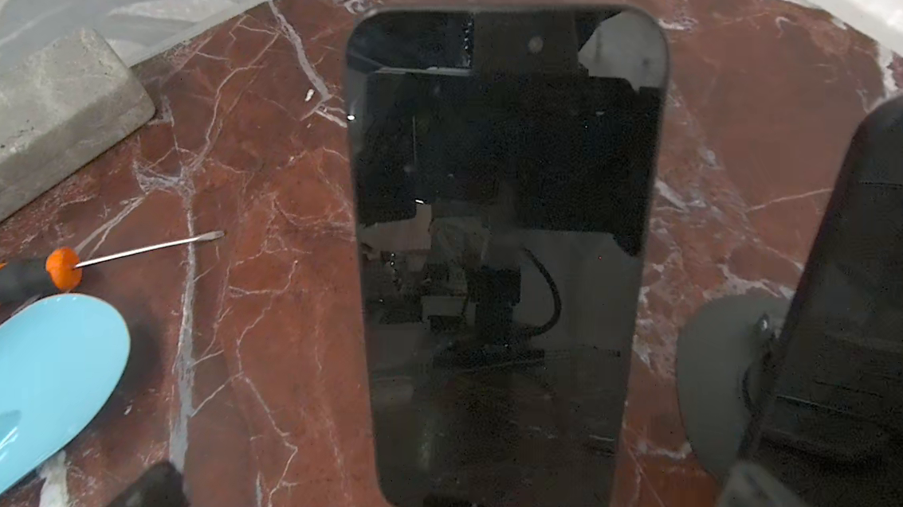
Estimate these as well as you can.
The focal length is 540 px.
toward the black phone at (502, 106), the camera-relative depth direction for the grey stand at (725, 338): closer
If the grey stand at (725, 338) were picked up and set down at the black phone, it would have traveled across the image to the left.
